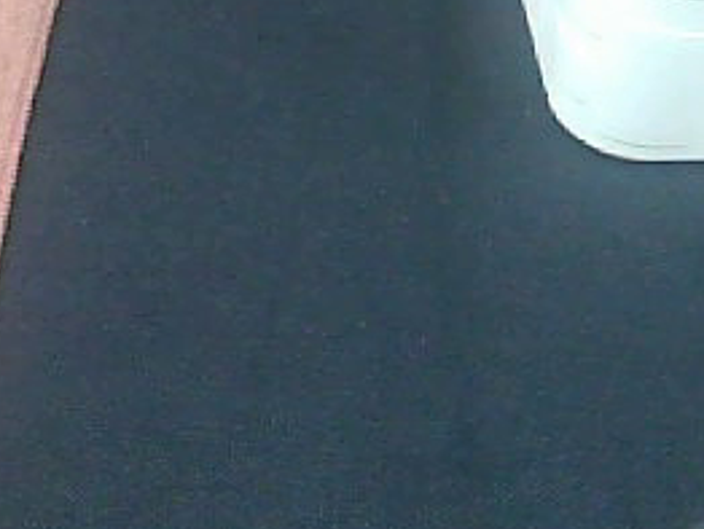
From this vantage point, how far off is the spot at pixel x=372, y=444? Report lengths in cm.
about 41 cm
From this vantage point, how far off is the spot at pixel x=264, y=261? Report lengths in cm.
about 45 cm
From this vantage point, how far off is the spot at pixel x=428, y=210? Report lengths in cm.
about 47 cm
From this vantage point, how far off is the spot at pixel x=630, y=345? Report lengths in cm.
about 43 cm
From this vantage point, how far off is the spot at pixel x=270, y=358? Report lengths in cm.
about 42 cm
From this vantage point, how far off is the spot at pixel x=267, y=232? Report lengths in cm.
about 46 cm
